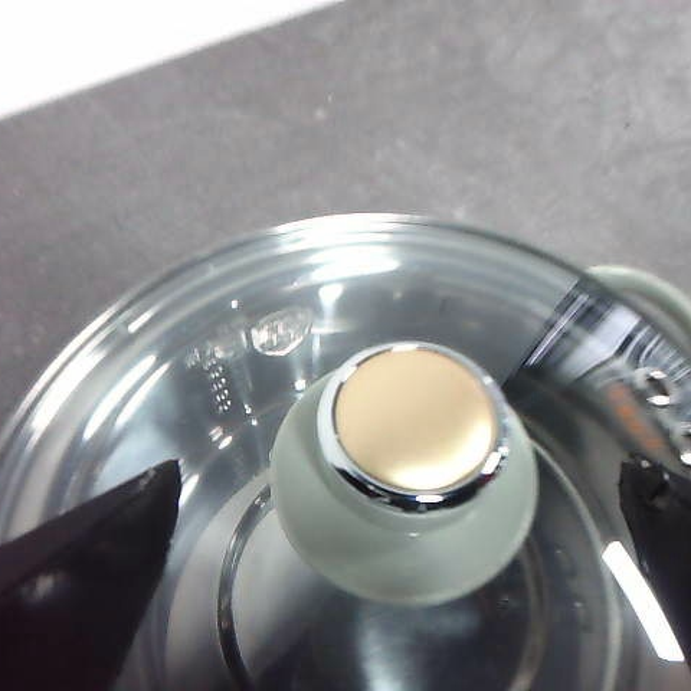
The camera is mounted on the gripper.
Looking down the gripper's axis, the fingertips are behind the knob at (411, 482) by 16 mm.
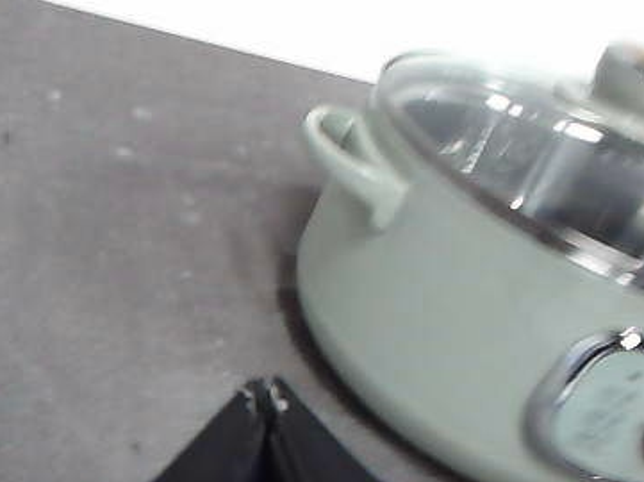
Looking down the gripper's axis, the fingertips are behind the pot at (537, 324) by 177 mm.
